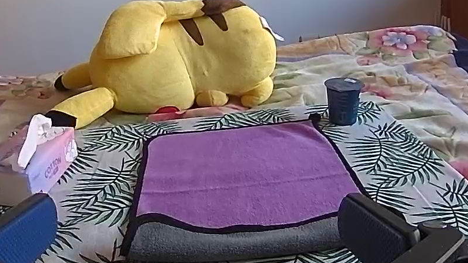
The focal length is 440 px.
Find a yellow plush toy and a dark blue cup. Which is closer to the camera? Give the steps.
Yellow plush toy: at (185, 56), depth ≈ 86.9 cm
Dark blue cup: at (342, 100), depth ≈ 69.1 cm
Comparison: 69.1 < 86.9
Closer: dark blue cup
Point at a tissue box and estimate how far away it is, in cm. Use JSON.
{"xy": [35, 165], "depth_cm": 53.6}
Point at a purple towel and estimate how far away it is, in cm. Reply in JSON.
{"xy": [244, 174], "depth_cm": 57.6}
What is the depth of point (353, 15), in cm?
190.3
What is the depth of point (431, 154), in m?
0.578
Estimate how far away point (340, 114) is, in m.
0.702
